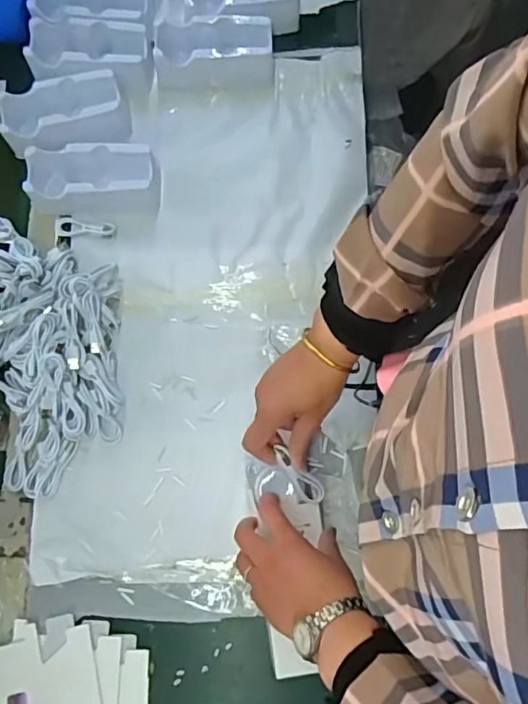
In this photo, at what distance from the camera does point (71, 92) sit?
28.11 inches

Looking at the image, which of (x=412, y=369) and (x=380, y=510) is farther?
(x=412, y=369)

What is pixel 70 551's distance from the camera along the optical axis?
0.622m

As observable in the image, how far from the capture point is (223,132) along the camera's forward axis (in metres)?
0.747

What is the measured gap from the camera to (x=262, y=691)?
1.949 ft

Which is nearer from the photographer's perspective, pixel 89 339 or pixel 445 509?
pixel 445 509

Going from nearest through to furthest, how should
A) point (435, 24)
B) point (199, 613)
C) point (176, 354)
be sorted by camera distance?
point (199, 613) → point (176, 354) → point (435, 24)

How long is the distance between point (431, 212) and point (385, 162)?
736 millimetres

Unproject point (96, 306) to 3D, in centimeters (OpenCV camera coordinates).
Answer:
(-20.2, -5.5, 65.7)

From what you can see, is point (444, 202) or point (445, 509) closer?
point (445, 509)

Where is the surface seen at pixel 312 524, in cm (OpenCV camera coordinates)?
(5.1, 18.2, 57.3)

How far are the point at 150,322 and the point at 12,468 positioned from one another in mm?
238

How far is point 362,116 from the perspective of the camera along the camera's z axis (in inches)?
29.78

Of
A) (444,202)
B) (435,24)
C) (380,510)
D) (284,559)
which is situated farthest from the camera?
(435,24)

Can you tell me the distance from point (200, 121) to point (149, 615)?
0.631m

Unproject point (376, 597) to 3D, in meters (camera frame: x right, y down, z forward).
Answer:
(0.076, 0.165, 0.366)

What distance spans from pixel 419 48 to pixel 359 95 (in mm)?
495

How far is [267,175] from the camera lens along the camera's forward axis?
0.726 m

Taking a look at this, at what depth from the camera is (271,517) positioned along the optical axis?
0.525 m

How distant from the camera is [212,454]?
64.8cm

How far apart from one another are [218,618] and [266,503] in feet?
0.578

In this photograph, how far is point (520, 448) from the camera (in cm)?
17.7

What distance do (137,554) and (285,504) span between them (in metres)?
0.188
